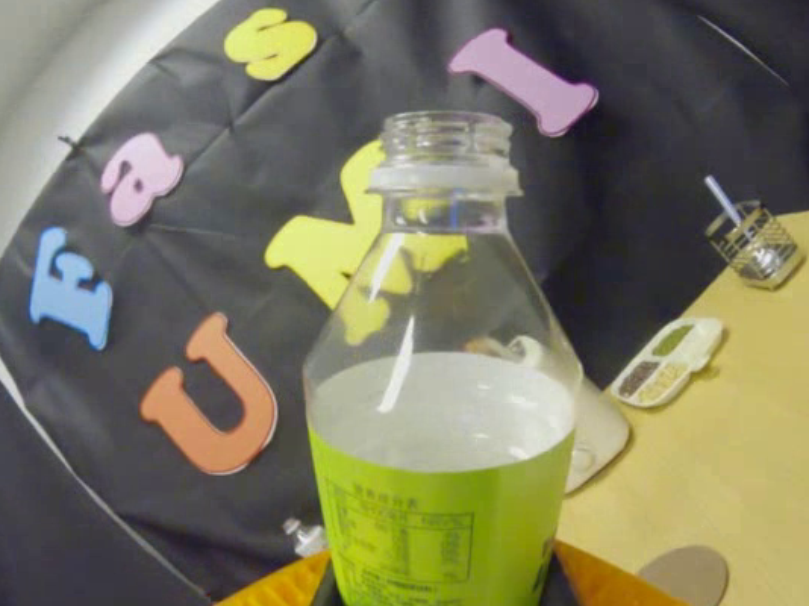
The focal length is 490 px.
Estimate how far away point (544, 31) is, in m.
0.763
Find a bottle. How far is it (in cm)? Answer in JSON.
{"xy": [438, 397], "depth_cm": 9.2}
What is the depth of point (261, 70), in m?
0.813
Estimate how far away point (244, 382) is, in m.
0.905
